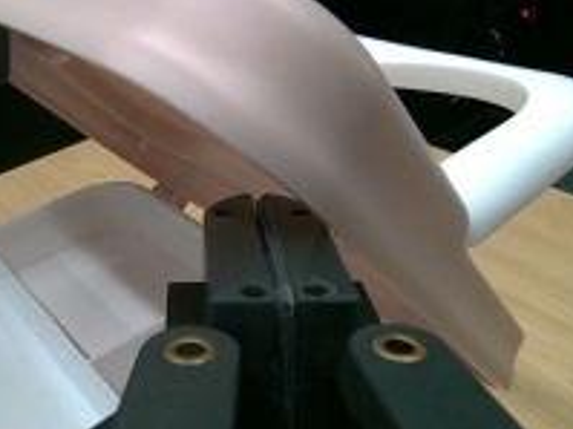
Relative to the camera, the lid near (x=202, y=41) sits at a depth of 9.0 centimetres.
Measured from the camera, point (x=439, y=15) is 169.1 centimetres away.
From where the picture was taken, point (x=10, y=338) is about 25.4 centimetres away.
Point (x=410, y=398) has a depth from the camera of 6.6 centimetres.
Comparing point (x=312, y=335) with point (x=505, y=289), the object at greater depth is point (x=505, y=289).
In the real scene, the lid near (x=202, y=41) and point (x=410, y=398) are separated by 5.5 centimetres, point to point.
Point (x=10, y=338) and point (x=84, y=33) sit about 19.7 centimetres from each other.
